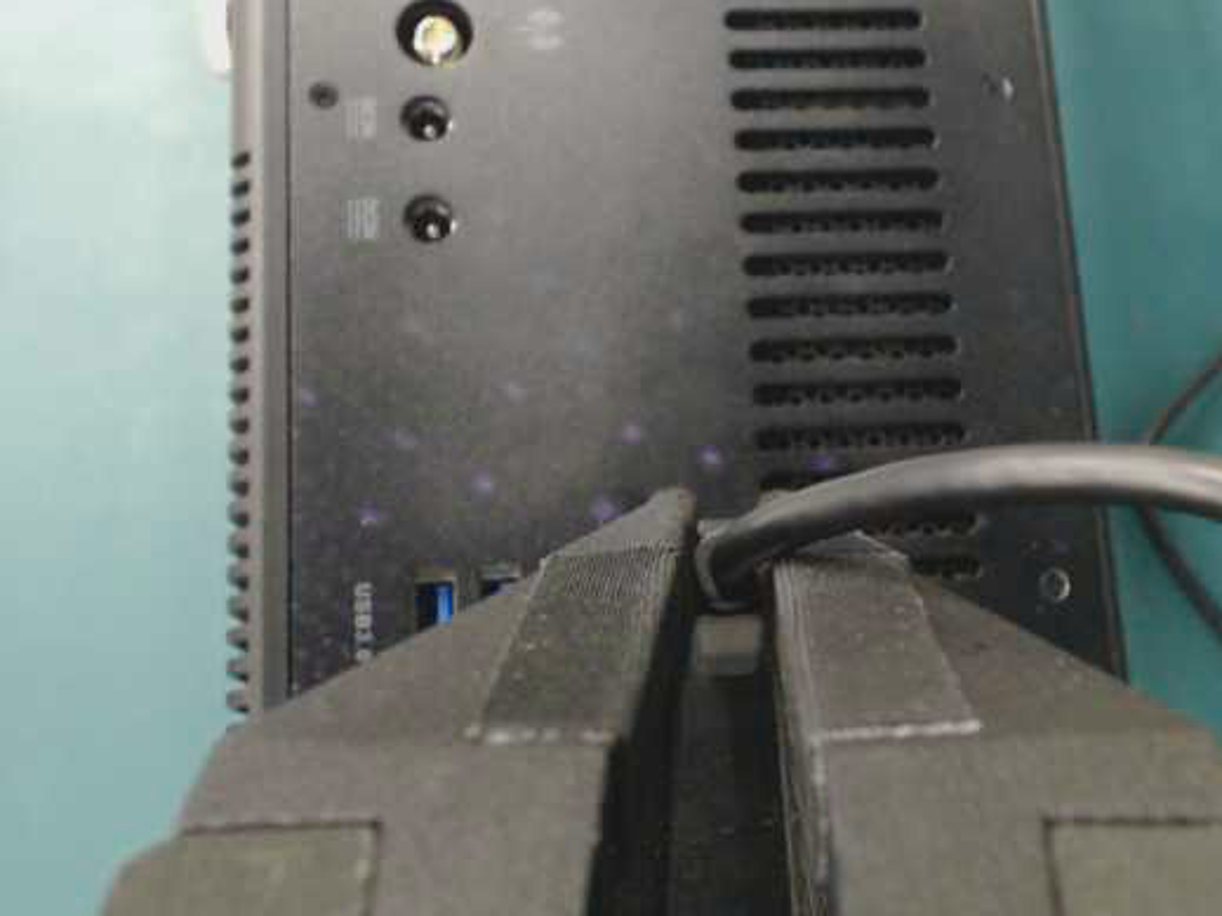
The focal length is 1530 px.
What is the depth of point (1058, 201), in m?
0.226
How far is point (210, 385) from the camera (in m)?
0.385
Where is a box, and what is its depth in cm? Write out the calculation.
Location: (658, 271)
Endpoints: (234, 310), (1079, 310)
Size in pixels = 1079 - 234 = 845 px
Real size ~ 12.0 cm
Distance from the camera = focal length * real size / size in pixels = 1530 * 12.0 / 845 = 21.7 cm
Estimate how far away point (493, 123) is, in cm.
21.7
